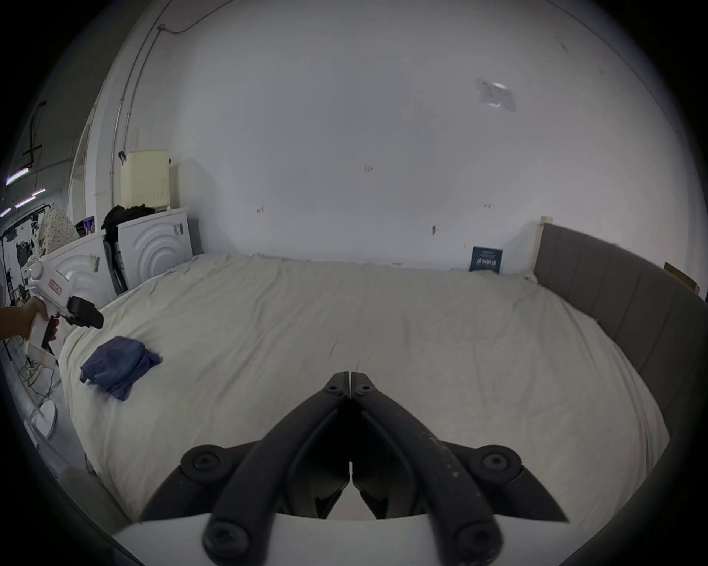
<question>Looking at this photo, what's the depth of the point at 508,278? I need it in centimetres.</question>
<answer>82.4 centimetres</answer>
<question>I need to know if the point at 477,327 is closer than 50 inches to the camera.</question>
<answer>Yes</answer>
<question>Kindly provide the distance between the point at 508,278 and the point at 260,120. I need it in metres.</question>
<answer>1.585 metres</answer>
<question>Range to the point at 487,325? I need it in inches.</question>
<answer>19.2 inches</answer>
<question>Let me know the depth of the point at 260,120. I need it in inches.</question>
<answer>35.2 inches</answer>
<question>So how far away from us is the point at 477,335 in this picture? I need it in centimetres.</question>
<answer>45.2 centimetres</answer>
